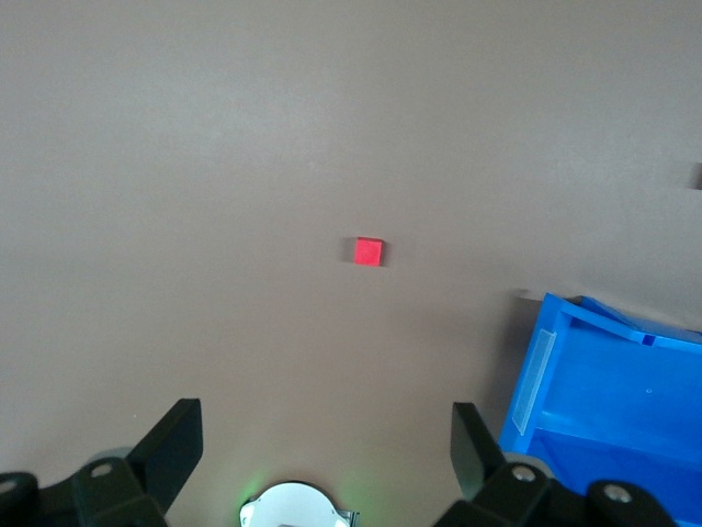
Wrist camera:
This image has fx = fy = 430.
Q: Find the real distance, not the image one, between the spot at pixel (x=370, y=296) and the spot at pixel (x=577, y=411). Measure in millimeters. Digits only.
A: 362
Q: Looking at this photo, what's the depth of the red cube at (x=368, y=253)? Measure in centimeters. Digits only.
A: 60.4
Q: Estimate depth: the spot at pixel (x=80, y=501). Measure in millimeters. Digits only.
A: 94
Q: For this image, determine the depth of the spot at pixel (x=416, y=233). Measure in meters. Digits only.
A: 0.615
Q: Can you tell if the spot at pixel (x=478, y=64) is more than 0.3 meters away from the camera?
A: Yes
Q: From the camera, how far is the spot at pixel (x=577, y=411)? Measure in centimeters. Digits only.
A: 64.4
